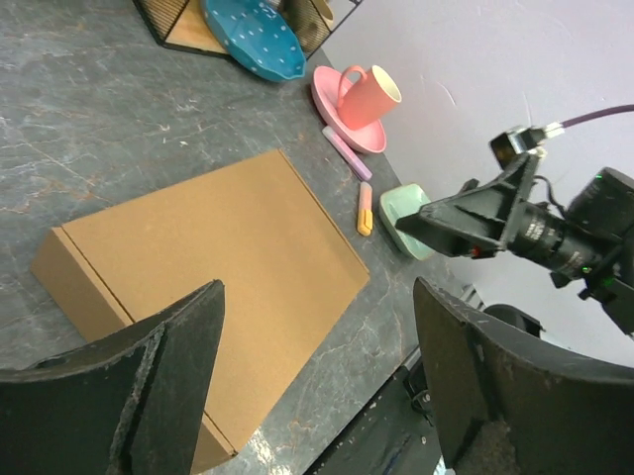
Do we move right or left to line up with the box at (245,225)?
To line up with the box at (245,225), the gripper must shift left.

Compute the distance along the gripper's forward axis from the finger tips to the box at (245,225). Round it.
For the fingertips to be even with the box at (245,225), the arm must advance 15 cm.

